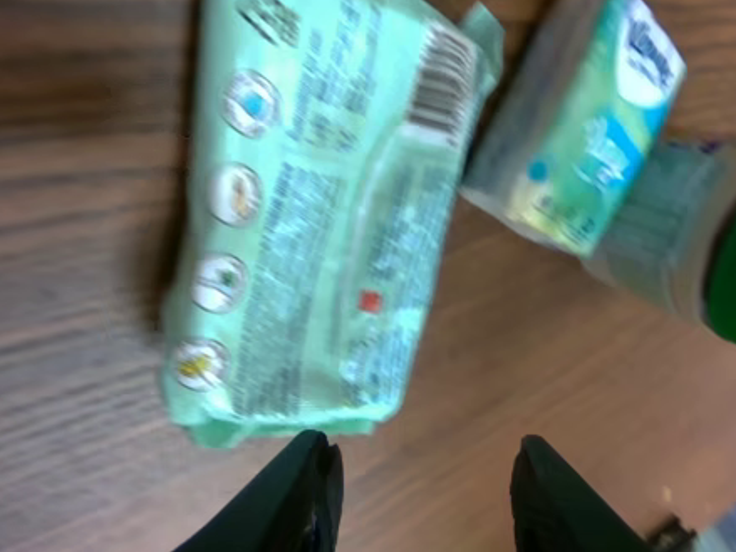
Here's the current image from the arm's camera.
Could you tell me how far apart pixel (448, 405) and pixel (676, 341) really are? Roughly 15.9 centimetres.
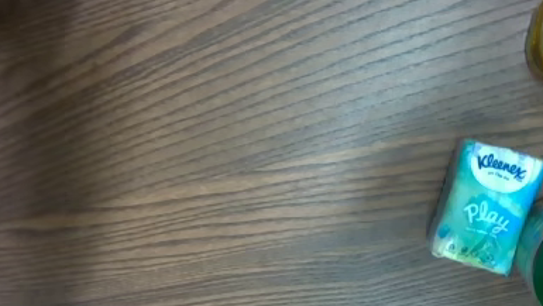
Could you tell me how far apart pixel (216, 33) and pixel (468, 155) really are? Roughly 18.8 centimetres.
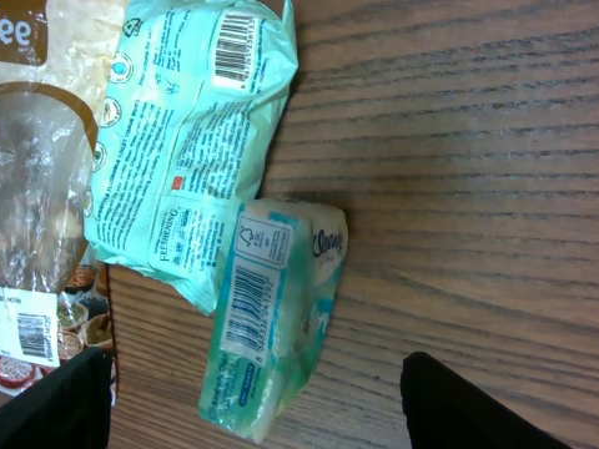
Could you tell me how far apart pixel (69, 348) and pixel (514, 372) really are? Roughly 19.0 centimetres.
